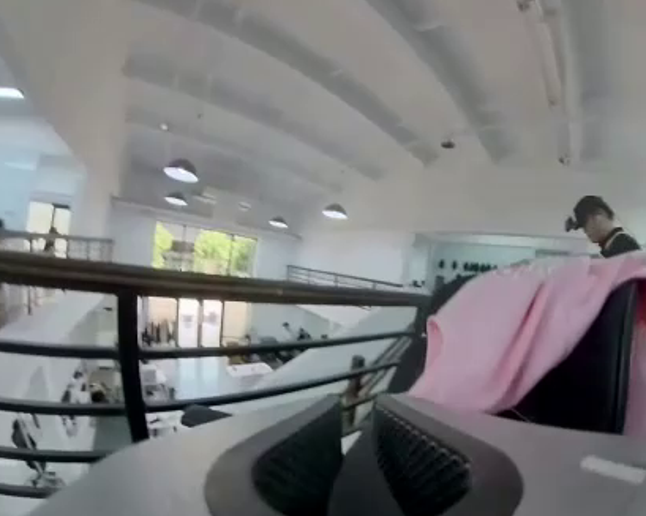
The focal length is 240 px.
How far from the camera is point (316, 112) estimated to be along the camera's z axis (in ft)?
13.294

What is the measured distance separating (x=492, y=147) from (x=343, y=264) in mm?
4577

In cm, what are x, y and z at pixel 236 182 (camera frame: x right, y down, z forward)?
(-242.4, -210.8, 647.2)

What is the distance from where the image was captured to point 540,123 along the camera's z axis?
2396 mm

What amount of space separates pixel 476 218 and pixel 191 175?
505.2cm

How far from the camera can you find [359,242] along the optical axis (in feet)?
20.769

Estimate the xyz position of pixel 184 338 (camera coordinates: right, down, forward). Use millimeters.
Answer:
(-4572, 2514, 7078)

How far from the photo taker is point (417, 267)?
5539 millimetres

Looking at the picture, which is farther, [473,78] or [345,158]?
[345,158]

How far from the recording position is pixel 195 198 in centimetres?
635.3

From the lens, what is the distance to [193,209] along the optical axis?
6.448 m

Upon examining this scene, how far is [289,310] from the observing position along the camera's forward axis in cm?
815.8

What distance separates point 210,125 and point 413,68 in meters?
3.911

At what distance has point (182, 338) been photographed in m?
7.042

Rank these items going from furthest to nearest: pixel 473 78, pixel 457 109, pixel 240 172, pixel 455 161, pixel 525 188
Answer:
pixel 240 172 > pixel 455 161 > pixel 525 188 > pixel 457 109 > pixel 473 78

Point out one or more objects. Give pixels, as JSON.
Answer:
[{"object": "chair", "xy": [588, 371]}, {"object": "garment", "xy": [517, 330]}]

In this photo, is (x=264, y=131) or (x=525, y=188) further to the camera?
(x=264, y=131)

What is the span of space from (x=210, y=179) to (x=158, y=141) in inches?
67.26
